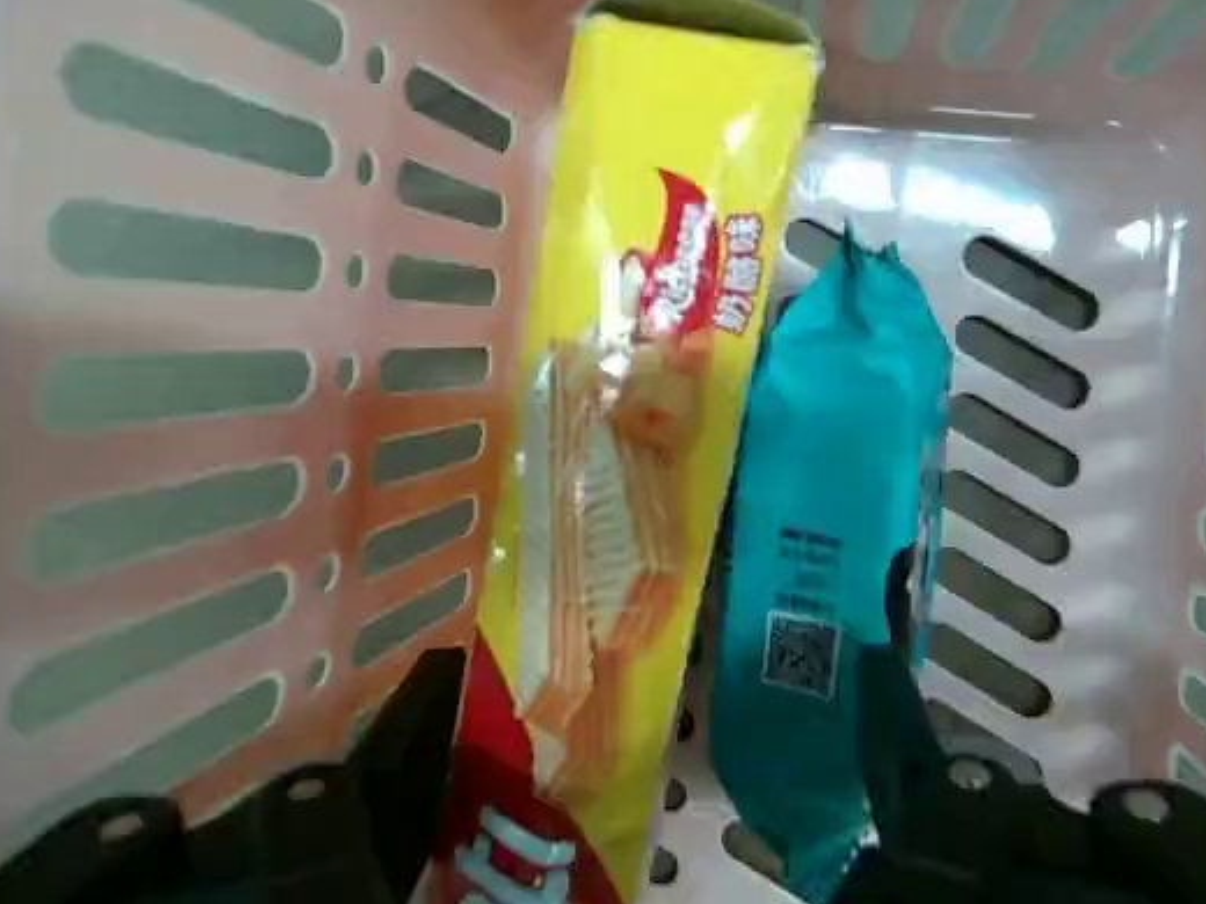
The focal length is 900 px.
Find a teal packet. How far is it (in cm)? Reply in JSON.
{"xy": [831, 564], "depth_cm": 16.1}
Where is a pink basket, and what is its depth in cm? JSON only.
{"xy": [184, 260], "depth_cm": 10.4}
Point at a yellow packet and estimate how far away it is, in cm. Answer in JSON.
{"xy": [634, 469], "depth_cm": 11.6}
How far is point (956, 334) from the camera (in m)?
0.207
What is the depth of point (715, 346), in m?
0.116
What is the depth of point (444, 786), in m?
0.129
